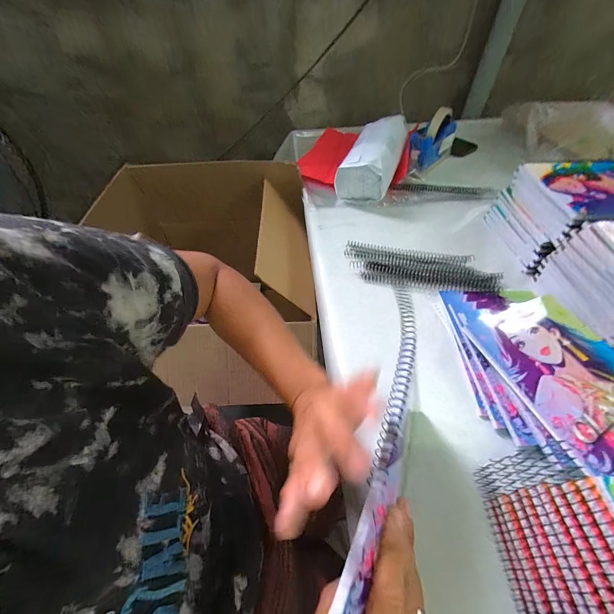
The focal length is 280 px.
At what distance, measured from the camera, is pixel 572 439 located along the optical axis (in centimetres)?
28.8

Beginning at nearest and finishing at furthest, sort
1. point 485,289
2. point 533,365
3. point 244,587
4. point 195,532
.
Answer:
point 195,532 → point 244,587 → point 533,365 → point 485,289

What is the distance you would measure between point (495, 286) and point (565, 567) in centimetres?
35.5

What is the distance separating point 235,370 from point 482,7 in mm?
1141

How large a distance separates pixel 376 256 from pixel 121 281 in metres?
0.402

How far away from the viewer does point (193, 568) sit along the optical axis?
232 mm

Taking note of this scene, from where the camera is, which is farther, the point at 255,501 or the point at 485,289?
the point at 485,289

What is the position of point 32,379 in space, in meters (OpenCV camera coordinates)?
(-0.150, 0.040, 0.154)

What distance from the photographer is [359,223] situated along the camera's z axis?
0.582 m

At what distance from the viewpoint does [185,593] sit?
0.704 ft

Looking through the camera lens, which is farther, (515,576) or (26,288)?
(515,576)

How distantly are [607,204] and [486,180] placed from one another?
31.4cm

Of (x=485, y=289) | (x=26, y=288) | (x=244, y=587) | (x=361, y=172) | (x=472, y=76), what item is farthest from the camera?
(x=472, y=76)

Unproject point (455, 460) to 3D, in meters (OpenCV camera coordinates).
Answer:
(0.163, 0.169, 0.309)

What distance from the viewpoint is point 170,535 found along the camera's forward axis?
0.217 m

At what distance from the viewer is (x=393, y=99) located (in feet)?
3.593

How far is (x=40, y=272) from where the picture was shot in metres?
0.158

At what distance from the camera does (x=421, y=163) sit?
2.171 feet

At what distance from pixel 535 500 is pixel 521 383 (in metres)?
0.129

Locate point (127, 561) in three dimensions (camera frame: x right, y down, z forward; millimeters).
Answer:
(-111, 158, 174)

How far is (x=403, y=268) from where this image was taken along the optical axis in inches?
19.25

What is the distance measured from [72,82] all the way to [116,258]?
3.112ft

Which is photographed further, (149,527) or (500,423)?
(500,423)
